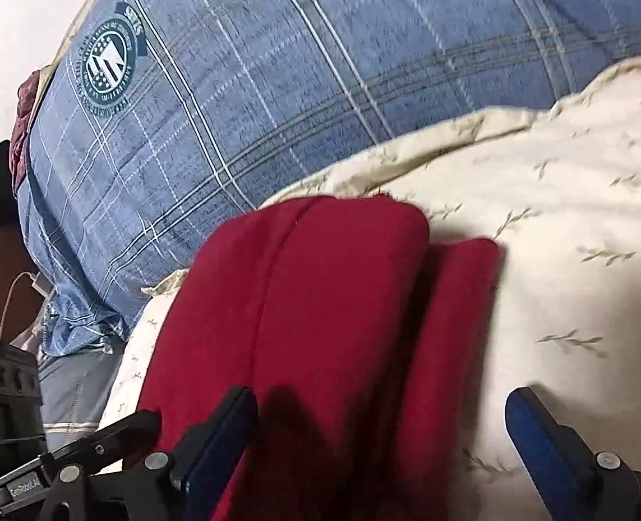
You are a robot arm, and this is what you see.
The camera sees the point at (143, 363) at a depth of 14.6 inches.
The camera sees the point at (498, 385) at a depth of 4.4 inches.
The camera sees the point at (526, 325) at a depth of 4.7 inches.
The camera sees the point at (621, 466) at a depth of 1.9 inches.
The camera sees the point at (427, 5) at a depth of 7.7 inches.
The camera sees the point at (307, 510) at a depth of 3.7 inches.
